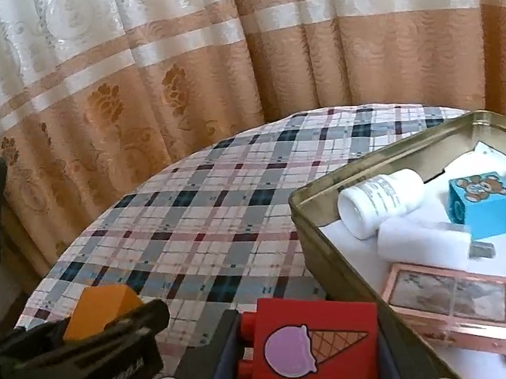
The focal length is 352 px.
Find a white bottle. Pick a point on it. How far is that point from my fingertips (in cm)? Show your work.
Where the fingertips would meet: at (306, 324), depth ≈ 12.9 cm
White bottle: at (383, 201), depth ≈ 22.0 cm
Forward = object depth − fingertip depth = 22.0 − 12.9 = 9.1 cm
Right of the fingertips ≈ 5.0 cm
Down from the fingertips ≈ -5.4 cm
Total distance = √(forward² + right² + down²) = √(9.1² + 5.0² + (-5.4)²) = 11.7 cm
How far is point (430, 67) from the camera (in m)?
0.401
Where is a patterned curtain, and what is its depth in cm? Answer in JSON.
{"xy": [299, 7], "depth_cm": 39.8}
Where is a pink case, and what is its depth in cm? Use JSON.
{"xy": [451, 306], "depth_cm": 15.8}
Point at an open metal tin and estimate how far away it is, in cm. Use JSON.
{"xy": [311, 229], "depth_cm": 19.2}
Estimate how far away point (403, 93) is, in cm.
43.6
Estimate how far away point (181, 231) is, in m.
0.302
